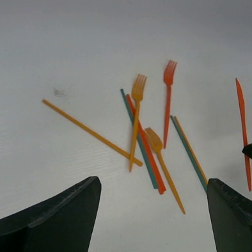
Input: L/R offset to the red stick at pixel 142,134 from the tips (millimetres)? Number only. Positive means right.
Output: -31
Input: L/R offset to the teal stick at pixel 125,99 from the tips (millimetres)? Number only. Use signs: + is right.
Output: -62
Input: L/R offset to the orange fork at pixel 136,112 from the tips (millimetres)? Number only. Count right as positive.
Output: -42
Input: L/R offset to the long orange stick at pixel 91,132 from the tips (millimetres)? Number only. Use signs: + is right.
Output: -108
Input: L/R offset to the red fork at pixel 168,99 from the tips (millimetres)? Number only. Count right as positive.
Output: 16
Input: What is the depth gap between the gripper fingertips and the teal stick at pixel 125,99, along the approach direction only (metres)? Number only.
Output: 0.272
